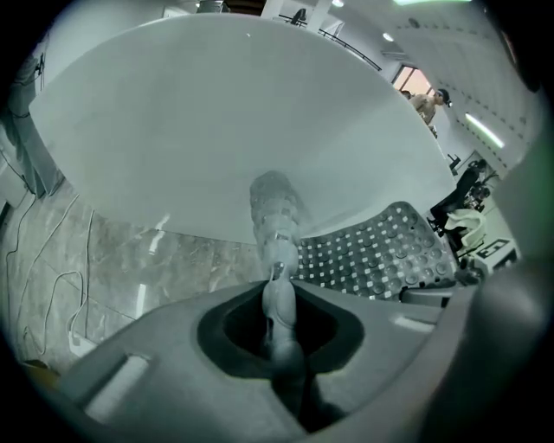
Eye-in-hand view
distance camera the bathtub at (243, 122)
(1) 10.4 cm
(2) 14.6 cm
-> 2
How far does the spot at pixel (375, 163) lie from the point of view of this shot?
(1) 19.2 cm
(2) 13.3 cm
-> 1
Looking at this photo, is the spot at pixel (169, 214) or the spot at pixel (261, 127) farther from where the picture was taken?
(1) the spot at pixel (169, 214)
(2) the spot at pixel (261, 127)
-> 1
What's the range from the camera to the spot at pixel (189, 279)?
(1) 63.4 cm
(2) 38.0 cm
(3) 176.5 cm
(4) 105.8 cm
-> 2
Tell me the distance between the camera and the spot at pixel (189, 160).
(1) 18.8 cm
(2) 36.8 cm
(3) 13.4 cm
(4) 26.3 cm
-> 1
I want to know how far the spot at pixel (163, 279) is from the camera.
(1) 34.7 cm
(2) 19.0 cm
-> 1
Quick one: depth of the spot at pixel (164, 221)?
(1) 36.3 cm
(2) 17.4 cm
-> 1
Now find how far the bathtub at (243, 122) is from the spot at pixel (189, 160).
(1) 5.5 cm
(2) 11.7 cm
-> 2
